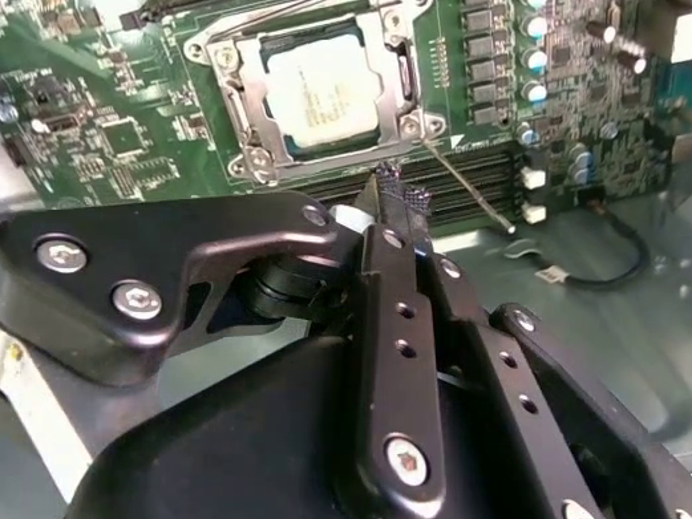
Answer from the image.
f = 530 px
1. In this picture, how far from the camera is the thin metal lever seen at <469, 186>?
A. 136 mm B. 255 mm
B
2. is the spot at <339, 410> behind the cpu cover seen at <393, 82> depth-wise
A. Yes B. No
B
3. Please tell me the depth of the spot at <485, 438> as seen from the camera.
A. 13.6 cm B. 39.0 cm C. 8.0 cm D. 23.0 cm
C
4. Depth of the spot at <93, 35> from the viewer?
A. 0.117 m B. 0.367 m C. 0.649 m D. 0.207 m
D
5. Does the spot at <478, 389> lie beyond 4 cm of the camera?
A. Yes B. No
A
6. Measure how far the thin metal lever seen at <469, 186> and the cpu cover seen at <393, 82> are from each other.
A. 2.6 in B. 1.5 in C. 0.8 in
A
